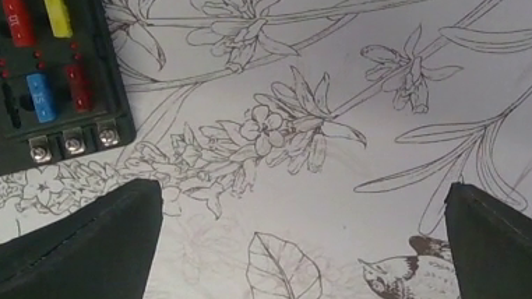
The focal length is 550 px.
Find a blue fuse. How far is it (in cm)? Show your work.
Pixel: (45, 108)
Edge pixels: (35, 73), (48, 120)
Size in the image = sqrt((48 - 35)**2 + (120 - 73)**2) = 49 px
Physical size ~ 1.9 cm
Depth = focal length * physical size / size in the image = 550 * 1.9 / 49 = 21.3 cm
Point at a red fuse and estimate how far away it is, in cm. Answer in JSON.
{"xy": [17, 13], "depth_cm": 20.8}
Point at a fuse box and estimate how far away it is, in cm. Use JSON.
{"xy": [32, 76], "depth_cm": 21.2}
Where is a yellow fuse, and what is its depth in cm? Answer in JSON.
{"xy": [60, 21], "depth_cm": 21.0}
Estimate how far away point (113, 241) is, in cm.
11.2
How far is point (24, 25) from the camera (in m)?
0.21
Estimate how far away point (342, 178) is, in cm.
25.1
